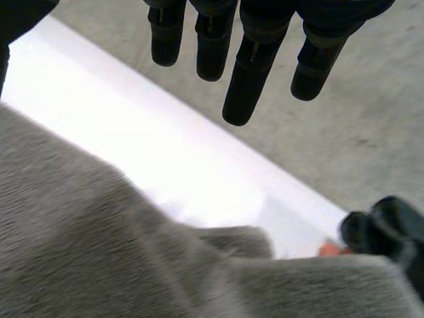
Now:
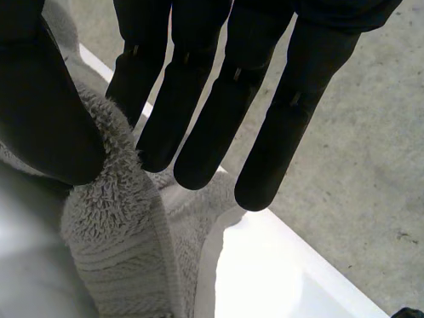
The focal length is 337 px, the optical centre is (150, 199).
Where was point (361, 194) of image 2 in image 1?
[321, 109]
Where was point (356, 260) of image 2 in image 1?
[322, 173]
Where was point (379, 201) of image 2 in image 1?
[338, 113]
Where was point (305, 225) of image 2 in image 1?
[272, 147]
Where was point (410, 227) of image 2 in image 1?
[368, 133]
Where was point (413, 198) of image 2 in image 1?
[369, 104]
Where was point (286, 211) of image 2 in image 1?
[253, 136]
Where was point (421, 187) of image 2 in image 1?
[376, 92]
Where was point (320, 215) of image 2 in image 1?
[285, 135]
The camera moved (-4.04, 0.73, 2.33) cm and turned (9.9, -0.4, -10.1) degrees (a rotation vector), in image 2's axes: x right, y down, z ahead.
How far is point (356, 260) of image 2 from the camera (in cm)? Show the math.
In image 1: (322, 173)
Lens distortion: small
With the camera's turn undone = (322, 173) rotated by (-9.9, 0.4, 10.1) degrees = (323, 262)
Shift in x = 323 - 356 = -33 px
Pixels from centre = 323 - 150 = 173 px
Depth = (focal length * move right - pixels from centre * move ahead) / shift = (337 * (-4.04) - 173 * 2.33) / (-33) = (-1361.48 - 403.09) / (-33) = -1764.57 / (-33) = 53.5 cm
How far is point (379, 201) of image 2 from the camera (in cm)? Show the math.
In image 1: (338, 113)
Lens distortion: small
With the camera's turn undone = (338, 113) rotated by (-9.9, 0.4, 10.1) degrees = (344, 206)
Shift in x = 344 - 379 = -35 px
Pixels from centre = 344 - 150 = 194 px
Depth = (focal length * move right - pixels from centre * move ahead) / shift = (337 * (-4.04) - 194 * 2.33) / (-35) = (-1361.48 - 452.02) / (-35) = -1813.5 / (-35) = 51.8 cm
